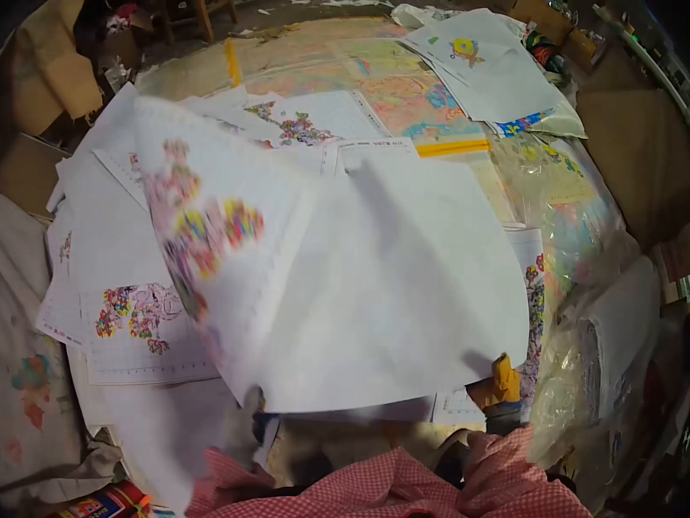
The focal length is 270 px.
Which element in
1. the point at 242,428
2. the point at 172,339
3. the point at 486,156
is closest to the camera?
the point at 242,428

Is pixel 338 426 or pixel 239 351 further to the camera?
pixel 338 426

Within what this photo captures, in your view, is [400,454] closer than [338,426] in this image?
Yes

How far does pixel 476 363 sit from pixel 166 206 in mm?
500

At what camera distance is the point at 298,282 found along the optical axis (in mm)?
497

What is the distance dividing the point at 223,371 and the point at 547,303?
31.77 inches

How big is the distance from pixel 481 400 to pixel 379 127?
71.9cm

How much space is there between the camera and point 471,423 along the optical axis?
49.0cm

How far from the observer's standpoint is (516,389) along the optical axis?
0.977 feet

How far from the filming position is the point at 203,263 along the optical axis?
31.0 centimetres

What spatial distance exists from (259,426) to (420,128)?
0.86 metres

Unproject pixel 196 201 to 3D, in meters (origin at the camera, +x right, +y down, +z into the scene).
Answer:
(-0.200, -0.079, 0.315)

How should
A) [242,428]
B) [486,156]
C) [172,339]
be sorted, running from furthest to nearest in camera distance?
[486,156] > [172,339] > [242,428]

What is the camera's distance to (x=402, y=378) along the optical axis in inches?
14.66

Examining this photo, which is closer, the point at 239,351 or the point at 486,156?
the point at 239,351

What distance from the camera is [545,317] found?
0.58m

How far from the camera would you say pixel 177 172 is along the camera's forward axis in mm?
309

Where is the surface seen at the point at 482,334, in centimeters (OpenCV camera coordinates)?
(21.0, 11.2, 35.3)

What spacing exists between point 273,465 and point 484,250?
2.006ft

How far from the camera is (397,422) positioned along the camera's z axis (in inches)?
19.00

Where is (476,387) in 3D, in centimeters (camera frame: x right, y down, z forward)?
(20.7, 19.5, 34.1)

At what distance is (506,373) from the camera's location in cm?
28.8

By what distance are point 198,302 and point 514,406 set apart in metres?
0.47
